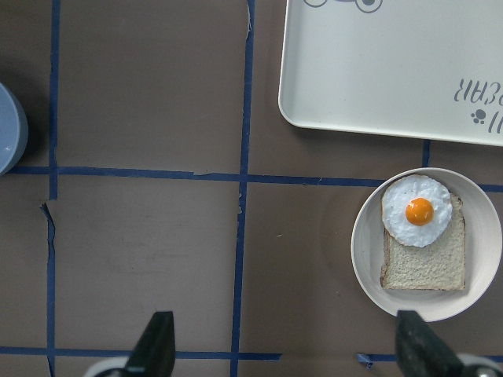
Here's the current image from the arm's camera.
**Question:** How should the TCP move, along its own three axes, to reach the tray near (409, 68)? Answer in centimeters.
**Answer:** right by 18.7 centimeters, then up by 17.8 centimeters, then forward by 33.6 centimeters

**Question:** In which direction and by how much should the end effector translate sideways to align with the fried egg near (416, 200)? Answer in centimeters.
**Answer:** right by 18.8 centimeters

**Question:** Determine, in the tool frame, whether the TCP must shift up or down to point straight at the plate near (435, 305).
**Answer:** down

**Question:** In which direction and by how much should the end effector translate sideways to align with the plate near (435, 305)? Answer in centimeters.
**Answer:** right by 22.5 centimeters

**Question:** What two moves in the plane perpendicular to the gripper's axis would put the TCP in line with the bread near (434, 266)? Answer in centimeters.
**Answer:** right by 21.8 centimeters, then down by 7.6 centimeters

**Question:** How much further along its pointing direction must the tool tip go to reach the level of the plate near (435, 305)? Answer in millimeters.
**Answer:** 308 millimeters

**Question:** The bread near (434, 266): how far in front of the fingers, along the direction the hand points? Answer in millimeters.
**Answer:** 305 millimeters

